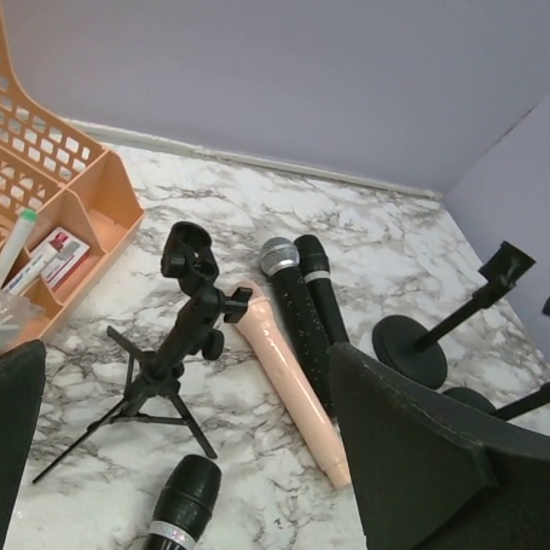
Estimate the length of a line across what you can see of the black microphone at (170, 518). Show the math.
True size: about 4.1 cm
Edge pixels: (153, 512), (203, 530)
Size in pixels = sqrt((203 - 153)^2 + (530 - 512)^2) = 53 px
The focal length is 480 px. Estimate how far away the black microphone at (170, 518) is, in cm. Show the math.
Depth = focal length * true size / size in pixels = 480 * 4.1 / 53 = 37.1 cm
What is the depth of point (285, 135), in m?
0.755
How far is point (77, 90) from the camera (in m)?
0.606
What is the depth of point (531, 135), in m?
0.834
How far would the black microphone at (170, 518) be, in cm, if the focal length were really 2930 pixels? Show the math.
Depth = focal length * true size / size in pixels = 2930 * 4.1 / 53 = 226.7 cm
